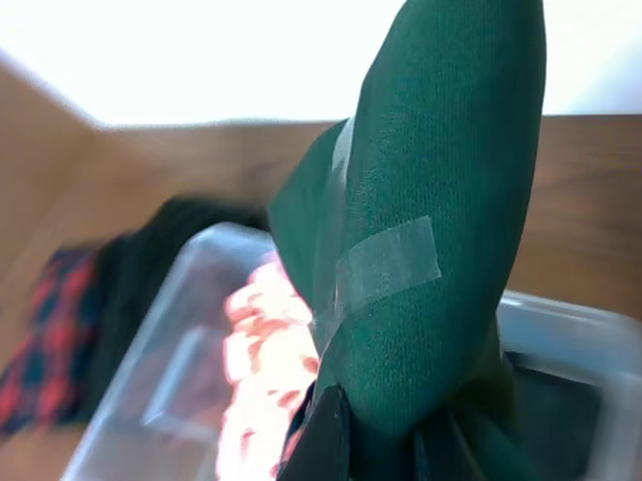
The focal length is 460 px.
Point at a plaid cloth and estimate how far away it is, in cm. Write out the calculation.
Position in the image: (37, 393)
Edge pixels: (26, 426), (86, 247)
Span in pixels = √((86 − 26)² + (426 − 247)²) = 189 px
Actual span ≈ 25.1 cm
Distance = focal length × actual span ÷ span in pixels = 460 × 25.1 ÷ 189 = 61.1 cm
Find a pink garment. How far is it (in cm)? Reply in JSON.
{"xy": [271, 360], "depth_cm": 42.7}
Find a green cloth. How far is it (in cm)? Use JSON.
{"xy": [449, 113], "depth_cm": 8.8}
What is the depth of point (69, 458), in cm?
57.6
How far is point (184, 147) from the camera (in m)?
0.788
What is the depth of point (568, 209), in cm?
43.1
